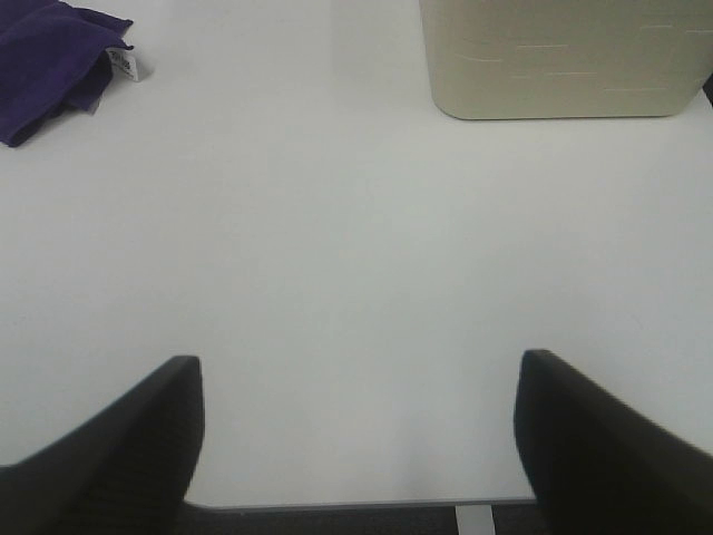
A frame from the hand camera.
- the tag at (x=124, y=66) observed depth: 49 centimetres
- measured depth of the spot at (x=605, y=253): 40 centimetres
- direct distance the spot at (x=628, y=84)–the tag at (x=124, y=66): 42 centimetres
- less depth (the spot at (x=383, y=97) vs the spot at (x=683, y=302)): The spot at (x=683, y=302)
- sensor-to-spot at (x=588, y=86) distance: 43 centimetres
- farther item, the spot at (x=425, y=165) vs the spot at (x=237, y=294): The spot at (x=425, y=165)
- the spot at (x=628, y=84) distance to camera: 43 centimetres
